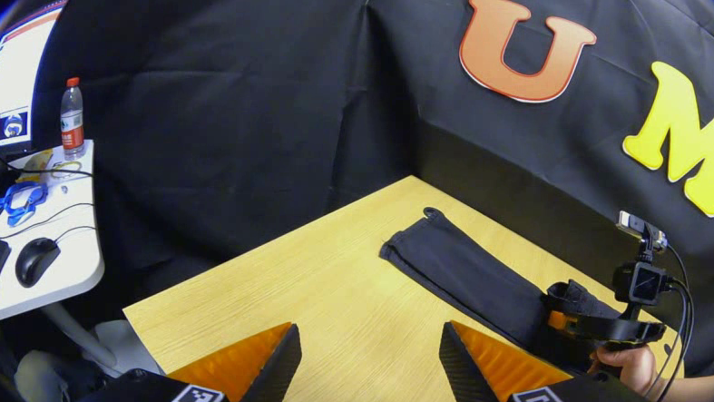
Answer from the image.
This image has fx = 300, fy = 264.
- the spot at (427, 392) depth (from camera) (centimeters): 25.8
- range offset the spot at (488, 30) behind the spot at (434, 318) (centimeters): 16.3
- the spot at (240, 156) distance from lens (centimeters): 70.5
